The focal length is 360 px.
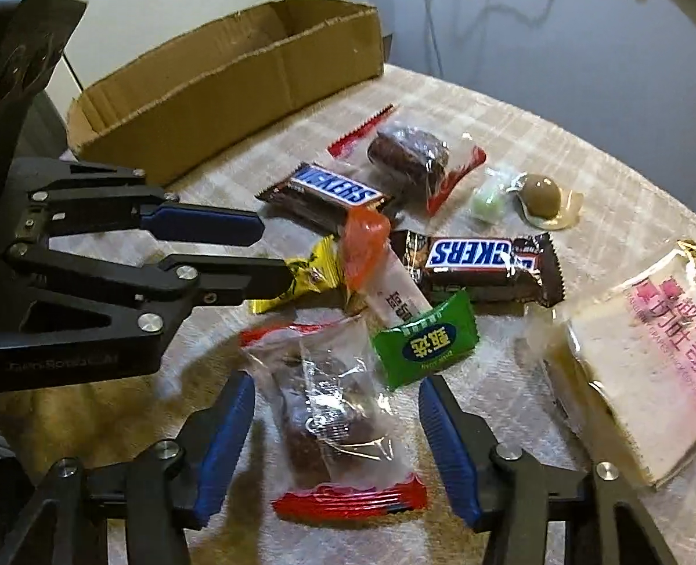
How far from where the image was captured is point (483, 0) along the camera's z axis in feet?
1.55

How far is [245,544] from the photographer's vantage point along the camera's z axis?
0.11 metres

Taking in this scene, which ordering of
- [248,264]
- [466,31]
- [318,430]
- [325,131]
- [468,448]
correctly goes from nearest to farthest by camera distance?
[468,448]
[318,430]
[248,264]
[325,131]
[466,31]

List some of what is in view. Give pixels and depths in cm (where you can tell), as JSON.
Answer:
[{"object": "wrapped bread slice", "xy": [668, 353]}, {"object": "green packet", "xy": [424, 347], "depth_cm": 13.9}, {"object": "yellow candy", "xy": [307, 272], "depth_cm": 16.0}, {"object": "brown chocolate ball", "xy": [543, 196], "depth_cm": 17.3}, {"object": "small green sweet", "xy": [488, 202], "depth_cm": 17.8}]

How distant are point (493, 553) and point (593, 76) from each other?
700 mm

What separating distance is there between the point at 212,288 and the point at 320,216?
0.08 m

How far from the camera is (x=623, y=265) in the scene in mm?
159

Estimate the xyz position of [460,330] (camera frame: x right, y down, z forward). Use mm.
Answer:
(46, 20, 141)

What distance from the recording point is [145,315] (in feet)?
0.29

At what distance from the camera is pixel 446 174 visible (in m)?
0.17

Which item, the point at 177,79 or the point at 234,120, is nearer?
the point at 234,120

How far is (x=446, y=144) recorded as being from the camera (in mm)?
177

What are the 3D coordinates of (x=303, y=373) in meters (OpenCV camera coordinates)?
(-0.016, 0.033, 0.128)

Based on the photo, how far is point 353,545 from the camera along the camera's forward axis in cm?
10.7

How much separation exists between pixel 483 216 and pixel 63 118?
45.0 cm

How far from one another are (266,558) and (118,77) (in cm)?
40.3

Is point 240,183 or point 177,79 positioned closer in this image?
point 240,183

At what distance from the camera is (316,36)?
212 millimetres
